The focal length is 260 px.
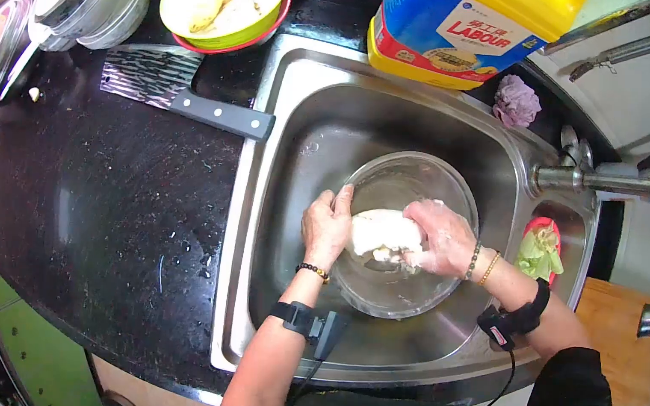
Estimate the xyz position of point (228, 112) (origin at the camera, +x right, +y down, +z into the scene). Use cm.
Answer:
(-9.6, -9.0, 23.7)

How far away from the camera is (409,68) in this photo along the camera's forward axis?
25.0 centimetres

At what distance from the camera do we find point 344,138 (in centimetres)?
47.4

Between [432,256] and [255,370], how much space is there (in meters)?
0.245

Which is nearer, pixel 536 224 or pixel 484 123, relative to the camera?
pixel 484 123

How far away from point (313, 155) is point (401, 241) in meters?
0.226

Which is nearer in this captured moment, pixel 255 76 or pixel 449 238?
pixel 255 76

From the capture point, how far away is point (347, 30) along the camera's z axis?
26.2 centimetres

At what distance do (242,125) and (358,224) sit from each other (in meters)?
0.213

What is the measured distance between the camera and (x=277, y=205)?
1.519ft

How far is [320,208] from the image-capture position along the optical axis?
363 mm

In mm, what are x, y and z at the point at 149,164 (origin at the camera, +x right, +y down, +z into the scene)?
(-201, -44, 250)

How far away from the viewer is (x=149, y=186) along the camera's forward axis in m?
0.253

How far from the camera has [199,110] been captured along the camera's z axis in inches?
9.22

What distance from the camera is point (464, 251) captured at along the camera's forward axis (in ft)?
0.898

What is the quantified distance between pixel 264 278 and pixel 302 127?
11.02 inches

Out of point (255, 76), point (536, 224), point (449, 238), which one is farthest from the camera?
point (536, 224)

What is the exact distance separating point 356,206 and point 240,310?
0.320 meters

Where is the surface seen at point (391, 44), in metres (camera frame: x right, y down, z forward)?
(0.065, -0.150, 0.210)

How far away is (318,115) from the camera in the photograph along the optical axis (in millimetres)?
453

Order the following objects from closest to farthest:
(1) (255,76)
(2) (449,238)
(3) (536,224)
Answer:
1. (1) (255,76)
2. (2) (449,238)
3. (3) (536,224)

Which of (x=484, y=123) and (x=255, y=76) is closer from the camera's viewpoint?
(x=255, y=76)

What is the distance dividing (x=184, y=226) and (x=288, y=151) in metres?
0.240
